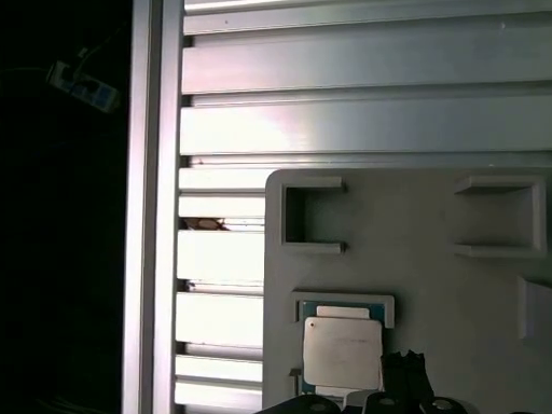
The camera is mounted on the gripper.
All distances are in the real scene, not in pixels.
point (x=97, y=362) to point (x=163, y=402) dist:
103.0 cm
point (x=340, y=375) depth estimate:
22.2 cm
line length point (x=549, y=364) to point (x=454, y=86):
15.3 cm
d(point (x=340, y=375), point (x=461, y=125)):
15.0 cm
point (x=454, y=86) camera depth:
23.5 cm
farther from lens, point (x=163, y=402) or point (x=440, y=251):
point (x=163, y=402)
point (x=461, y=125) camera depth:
23.3 cm
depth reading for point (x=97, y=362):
115.4 cm
